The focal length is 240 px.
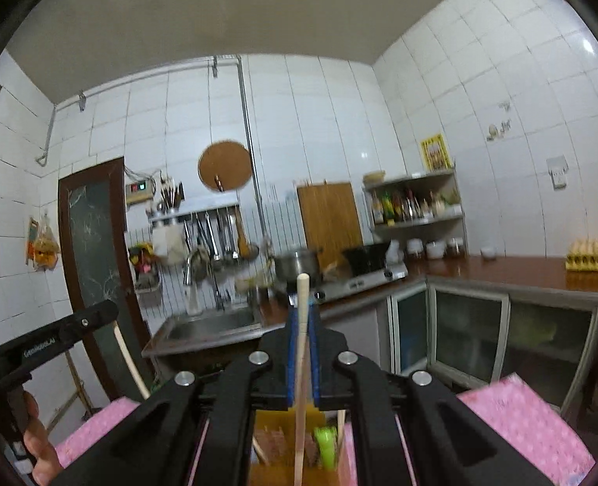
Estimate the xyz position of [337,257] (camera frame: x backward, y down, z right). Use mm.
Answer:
(-1674, 101, 269)

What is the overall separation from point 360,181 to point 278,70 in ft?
3.88

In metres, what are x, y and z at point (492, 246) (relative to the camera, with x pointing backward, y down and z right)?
(-1.262, 0.012, 1.325)

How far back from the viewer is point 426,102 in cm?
150.3

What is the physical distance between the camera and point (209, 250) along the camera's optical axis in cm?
130.9

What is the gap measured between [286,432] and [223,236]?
1.28 metres

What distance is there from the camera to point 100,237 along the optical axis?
1.23 m

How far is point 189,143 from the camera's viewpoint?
55.94 inches

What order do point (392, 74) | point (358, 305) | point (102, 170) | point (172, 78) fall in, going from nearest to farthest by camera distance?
1. point (358, 305)
2. point (102, 170)
3. point (172, 78)
4. point (392, 74)

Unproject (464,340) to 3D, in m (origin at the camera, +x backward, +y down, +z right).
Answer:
(-1.023, 0.533, 0.917)

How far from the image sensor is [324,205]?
1.67m

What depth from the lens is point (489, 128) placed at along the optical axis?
1.07 meters

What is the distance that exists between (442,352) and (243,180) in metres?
1.67

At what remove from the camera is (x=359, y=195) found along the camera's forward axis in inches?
70.39

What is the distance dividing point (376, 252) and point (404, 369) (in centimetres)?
74.6

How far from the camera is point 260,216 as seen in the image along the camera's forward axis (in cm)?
153.8

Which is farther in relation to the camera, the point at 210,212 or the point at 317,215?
the point at 317,215

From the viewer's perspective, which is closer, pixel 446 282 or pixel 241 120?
pixel 446 282

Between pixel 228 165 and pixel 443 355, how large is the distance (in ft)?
6.00

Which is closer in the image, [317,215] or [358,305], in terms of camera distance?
[358,305]

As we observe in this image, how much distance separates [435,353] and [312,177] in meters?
1.45

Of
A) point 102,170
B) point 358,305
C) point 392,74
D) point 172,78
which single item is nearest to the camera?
point 358,305

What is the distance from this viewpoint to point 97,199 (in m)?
1.22
